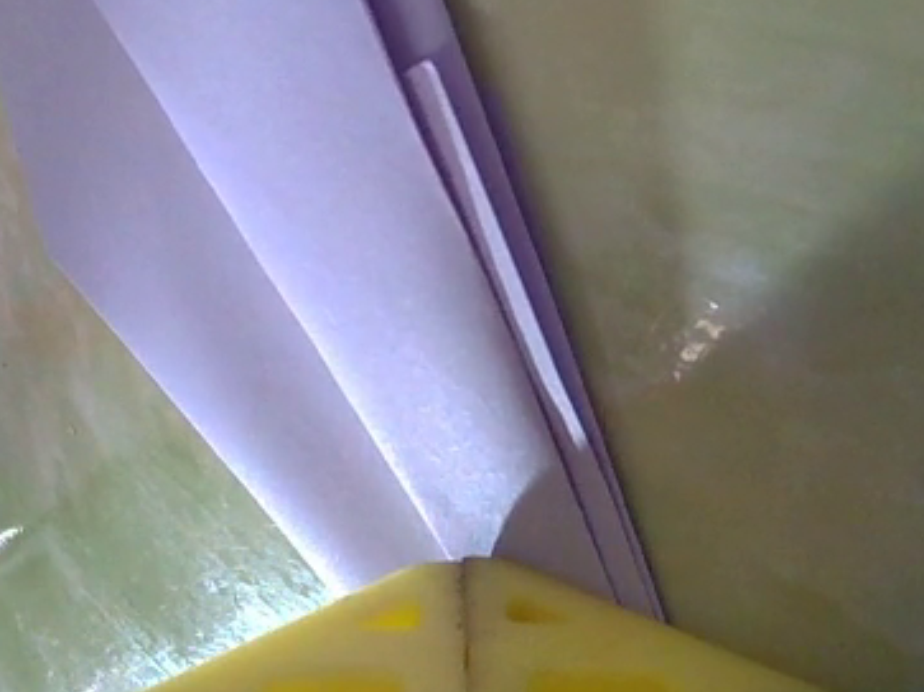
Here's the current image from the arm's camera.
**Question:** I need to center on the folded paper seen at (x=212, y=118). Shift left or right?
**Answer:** Left.

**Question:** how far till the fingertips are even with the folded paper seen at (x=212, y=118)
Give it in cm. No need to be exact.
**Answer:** About 3cm.

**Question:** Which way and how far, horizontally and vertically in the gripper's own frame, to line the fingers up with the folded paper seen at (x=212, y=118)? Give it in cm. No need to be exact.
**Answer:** 3cm to the left / 4cm up.

